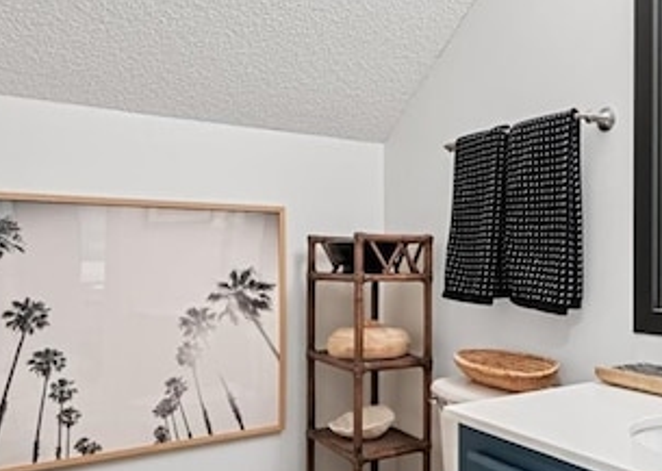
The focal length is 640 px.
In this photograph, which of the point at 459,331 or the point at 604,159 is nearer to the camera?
the point at 604,159

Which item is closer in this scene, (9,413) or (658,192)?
(658,192)

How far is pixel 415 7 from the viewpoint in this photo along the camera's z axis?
6.90 feet

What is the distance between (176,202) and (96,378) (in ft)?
2.03

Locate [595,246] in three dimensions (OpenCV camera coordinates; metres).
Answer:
(0.70, 0.03, 1.61)

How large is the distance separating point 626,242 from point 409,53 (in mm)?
1085

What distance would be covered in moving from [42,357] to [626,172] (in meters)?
1.79

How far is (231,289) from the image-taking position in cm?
237

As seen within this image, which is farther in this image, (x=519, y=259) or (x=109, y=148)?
(x=109, y=148)

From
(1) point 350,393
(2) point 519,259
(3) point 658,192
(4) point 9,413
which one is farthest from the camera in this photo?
(1) point 350,393

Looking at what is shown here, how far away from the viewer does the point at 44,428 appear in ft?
6.96

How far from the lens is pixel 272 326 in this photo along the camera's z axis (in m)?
2.43

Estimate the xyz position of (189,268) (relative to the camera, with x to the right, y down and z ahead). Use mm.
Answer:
(-462, 115, 2308)

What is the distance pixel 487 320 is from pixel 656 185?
75 cm

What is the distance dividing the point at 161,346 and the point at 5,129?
2.65 ft

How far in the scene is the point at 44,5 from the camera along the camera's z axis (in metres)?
1.90

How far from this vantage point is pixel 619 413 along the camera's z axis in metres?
1.15

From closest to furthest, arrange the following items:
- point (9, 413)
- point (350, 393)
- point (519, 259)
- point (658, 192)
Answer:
point (658, 192), point (519, 259), point (9, 413), point (350, 393)

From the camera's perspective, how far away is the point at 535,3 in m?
1.85

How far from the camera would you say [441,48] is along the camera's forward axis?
7.41ft

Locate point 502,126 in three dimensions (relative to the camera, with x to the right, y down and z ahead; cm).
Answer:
(52, -32, 187)

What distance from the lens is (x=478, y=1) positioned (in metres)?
2.09

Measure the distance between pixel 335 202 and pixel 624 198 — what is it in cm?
126
